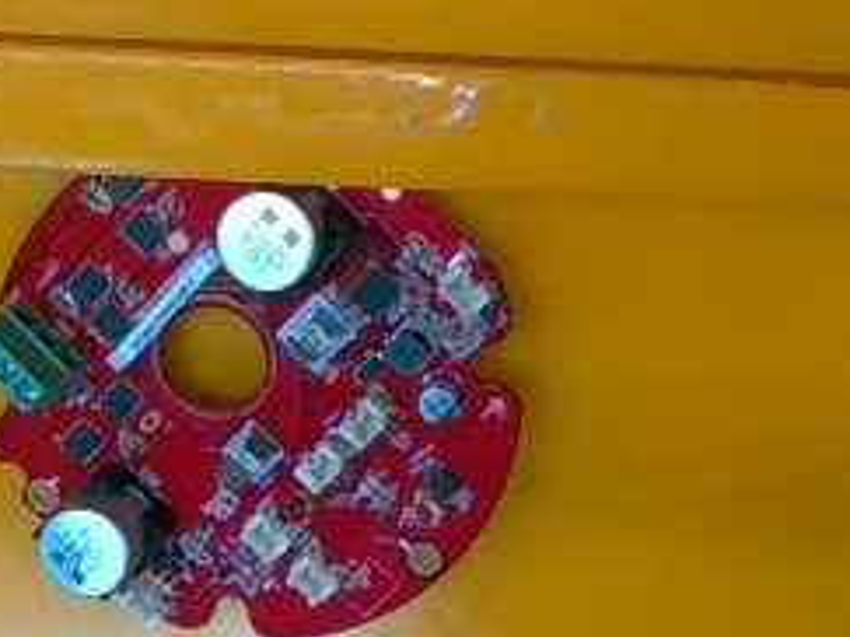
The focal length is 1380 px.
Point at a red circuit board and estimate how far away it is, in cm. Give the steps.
Location: (334, 491)
Edges: (48, 400), (520, 424)
Size in pixels = sqrt((520 - 48)^2 + (424 - 400)^2) = 473 px
Real size ≈ 8.1 cm
Depth = focal length * real size / size in pixels = 1380 * 8.1 / 473 = 23.6 cm
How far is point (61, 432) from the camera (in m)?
0.237
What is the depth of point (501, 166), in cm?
16.3
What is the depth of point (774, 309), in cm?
23.8
